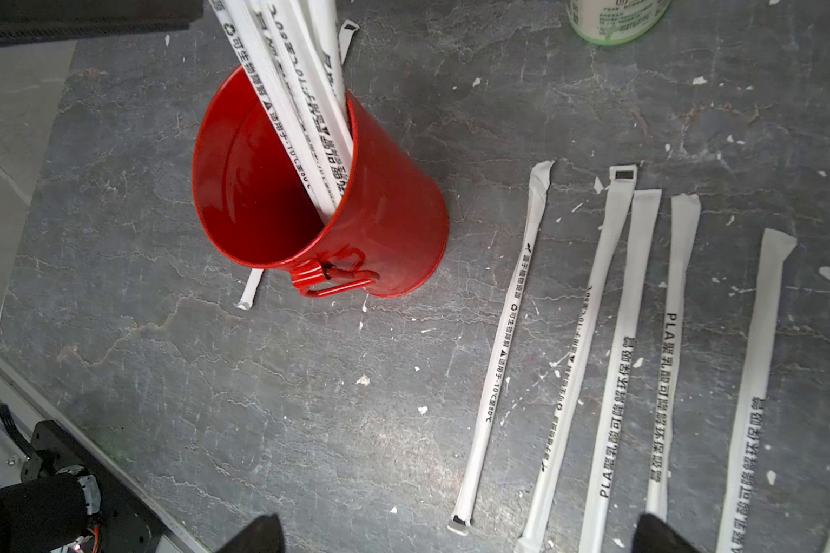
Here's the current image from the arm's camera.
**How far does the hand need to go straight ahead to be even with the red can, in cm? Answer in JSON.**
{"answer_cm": 12.3}

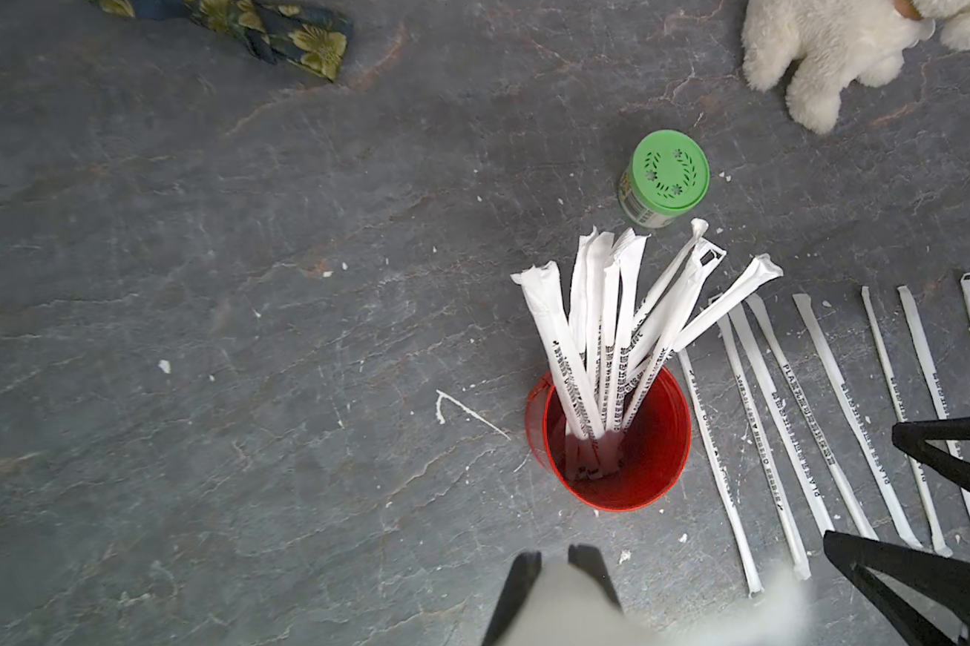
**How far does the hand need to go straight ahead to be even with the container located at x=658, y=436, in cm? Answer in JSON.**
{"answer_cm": 20.5}

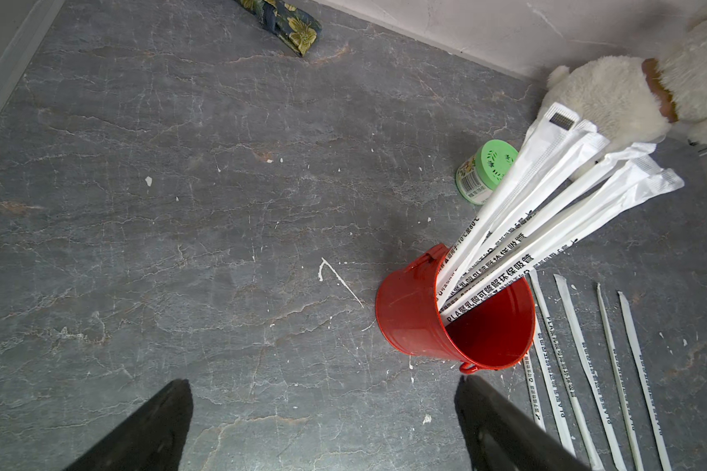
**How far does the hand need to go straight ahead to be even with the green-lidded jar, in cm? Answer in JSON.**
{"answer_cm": 28.7}

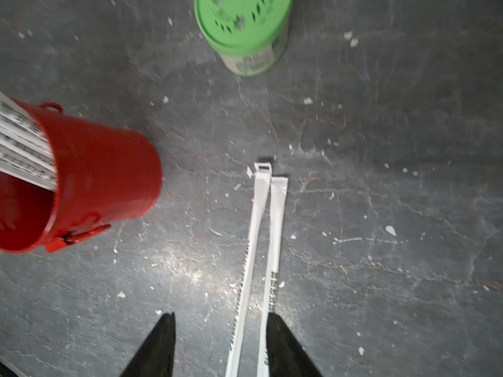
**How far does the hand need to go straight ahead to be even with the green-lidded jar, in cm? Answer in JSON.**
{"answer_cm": 12.3}

